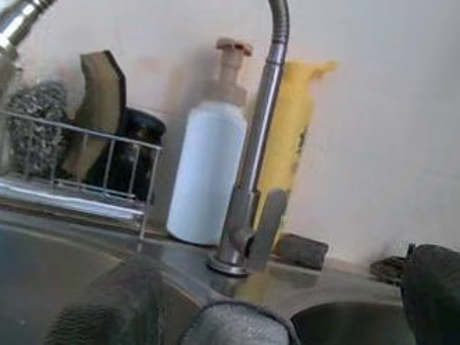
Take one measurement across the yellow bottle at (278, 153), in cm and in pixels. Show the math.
True span ≈ 14.7 cm
Opposite edges: (260, 203), (311, 65)
Span in the image = √((311 - 260)² + (203 - 65)²) = 147 px
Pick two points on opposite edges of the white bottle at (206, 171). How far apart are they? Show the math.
True span ≈ 19.4 cm
Opposite edges: (191, 243), (235, 40)
Span in the image = √((235 - 191)² + (243 - 40)²) = 208 px
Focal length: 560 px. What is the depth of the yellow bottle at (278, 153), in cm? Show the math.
Distance = focal length · true span / span in the image = 560 · 14.7 / 147 = 56.0 cm
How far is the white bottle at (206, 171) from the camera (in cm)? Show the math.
Distance = focal length · true span / span in the image = 560 · 19.4 / 208 = 52.2 cm
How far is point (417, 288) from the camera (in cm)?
9.3
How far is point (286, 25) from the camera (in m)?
0.453
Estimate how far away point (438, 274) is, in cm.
8.7
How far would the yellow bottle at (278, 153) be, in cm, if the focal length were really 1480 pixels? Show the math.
Distance = focal length · true span / span in the image = 1480 · 14.7 / 147 = 148.0 cm
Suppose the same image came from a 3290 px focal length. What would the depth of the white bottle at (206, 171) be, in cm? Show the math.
Distance = focal length · true span / span in the image = 3290 · 19.4 / 208 = 306.9 cm
